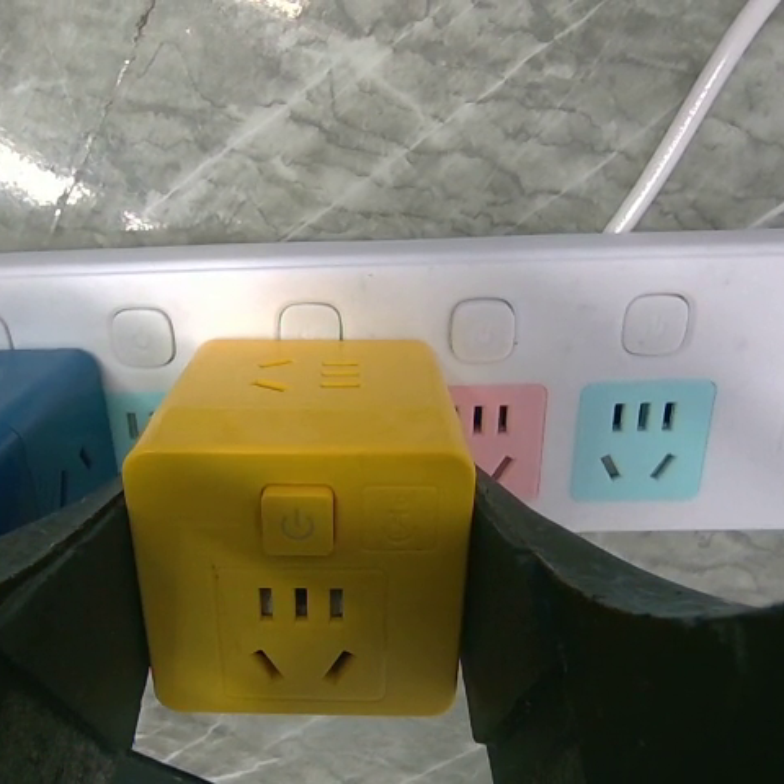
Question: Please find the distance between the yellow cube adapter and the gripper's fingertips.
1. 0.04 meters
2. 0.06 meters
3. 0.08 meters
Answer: 1

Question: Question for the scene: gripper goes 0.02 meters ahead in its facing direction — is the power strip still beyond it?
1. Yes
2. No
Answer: 1

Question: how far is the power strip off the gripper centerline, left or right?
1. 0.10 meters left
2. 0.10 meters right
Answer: 2

